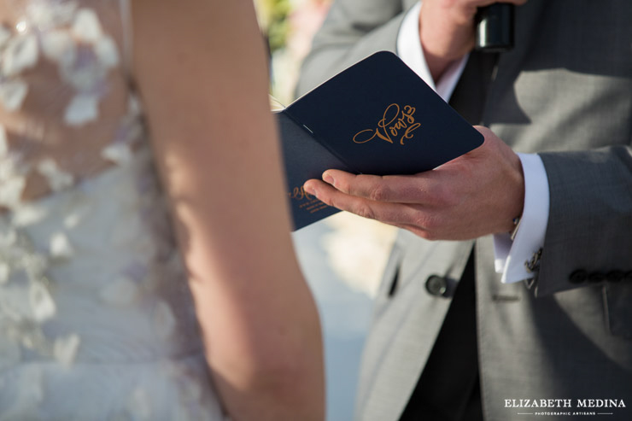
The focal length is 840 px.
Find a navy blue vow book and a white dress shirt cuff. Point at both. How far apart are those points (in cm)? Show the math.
Navy blue vow book: pixel (367, 130), depth ≈ 63.5 cm
White dress shirt cuff: pixel (528, 224), depth ≈ 72.1 cm
Difference across the image ≈ 16.1 cm
Depth difference = 72.1 - 63.5 = 8.6 cm
Distance = sqrt(difference across the image^2 + depth difference^2) = sqrt(16.1^2 + 8.6^2) = 18.3 cm
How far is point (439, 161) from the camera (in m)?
0.669
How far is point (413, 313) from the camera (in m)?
0.856
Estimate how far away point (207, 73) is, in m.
0.533
